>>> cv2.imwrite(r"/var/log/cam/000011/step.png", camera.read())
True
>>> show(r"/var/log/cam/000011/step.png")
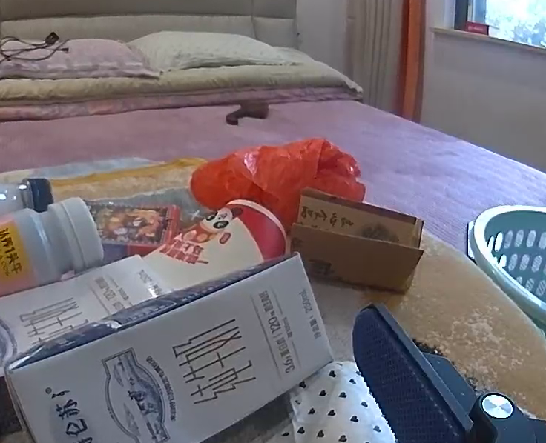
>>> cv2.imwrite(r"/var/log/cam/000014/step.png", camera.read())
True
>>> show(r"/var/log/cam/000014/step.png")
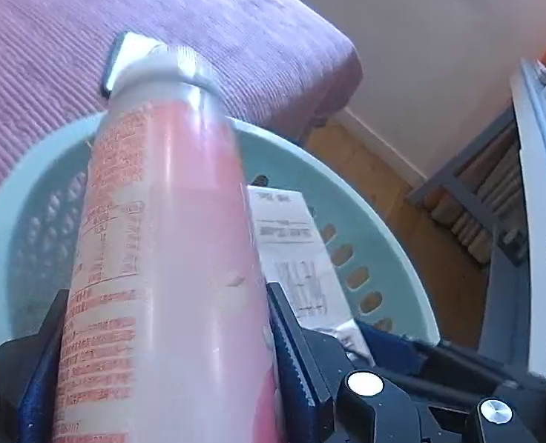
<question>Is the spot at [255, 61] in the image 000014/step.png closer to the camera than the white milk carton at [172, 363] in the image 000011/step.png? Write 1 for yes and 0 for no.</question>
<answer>0</answer>
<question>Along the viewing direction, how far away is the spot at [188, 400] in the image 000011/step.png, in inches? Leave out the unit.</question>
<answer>6.2</answer>
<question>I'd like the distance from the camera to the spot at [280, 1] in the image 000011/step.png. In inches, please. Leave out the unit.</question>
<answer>94.4</answer>
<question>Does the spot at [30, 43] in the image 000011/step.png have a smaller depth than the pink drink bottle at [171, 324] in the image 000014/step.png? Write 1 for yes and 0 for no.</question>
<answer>0</answer>
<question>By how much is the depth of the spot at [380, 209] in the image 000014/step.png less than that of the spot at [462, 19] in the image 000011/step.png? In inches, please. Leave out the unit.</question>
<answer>20.6</answer>
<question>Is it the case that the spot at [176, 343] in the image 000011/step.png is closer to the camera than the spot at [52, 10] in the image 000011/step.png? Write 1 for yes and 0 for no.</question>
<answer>1</answer>
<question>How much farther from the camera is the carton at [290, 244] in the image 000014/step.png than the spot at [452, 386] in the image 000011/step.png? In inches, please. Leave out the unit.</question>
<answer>5.8</answer>
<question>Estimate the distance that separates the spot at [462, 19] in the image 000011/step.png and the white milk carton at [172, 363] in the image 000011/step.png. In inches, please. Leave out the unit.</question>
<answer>102.8</answer>
